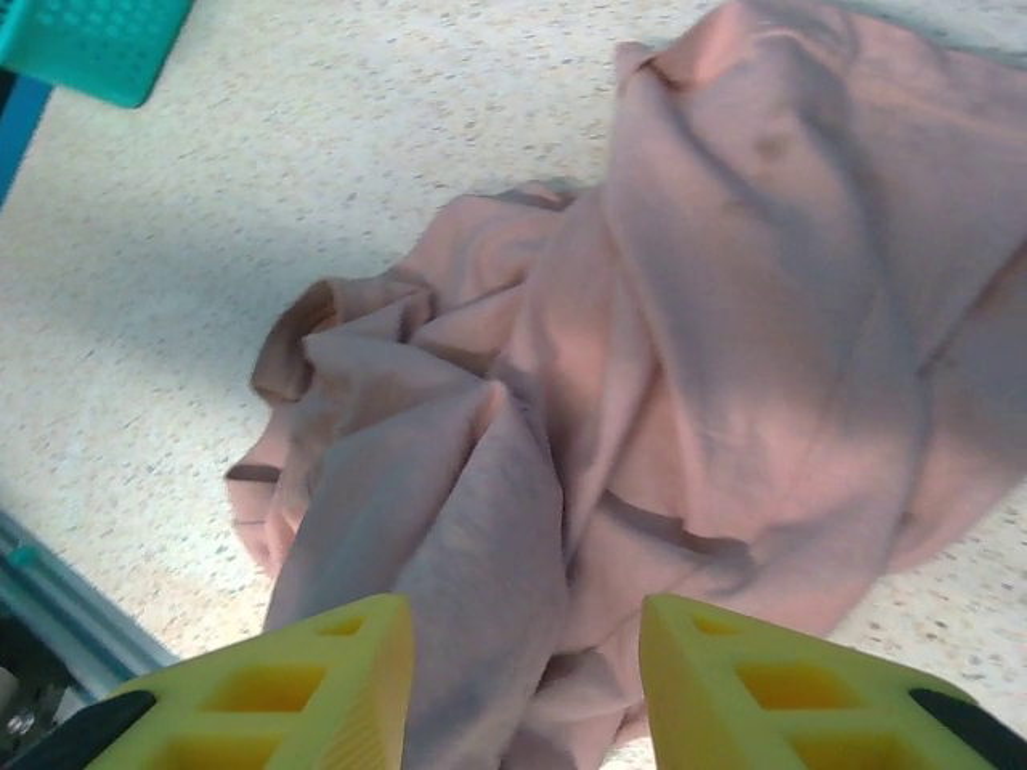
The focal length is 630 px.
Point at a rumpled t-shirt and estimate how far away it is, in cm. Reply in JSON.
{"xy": [755, 291], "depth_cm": 22.9}
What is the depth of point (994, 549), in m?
0.222
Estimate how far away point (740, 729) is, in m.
0.057
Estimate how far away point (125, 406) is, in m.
0.432
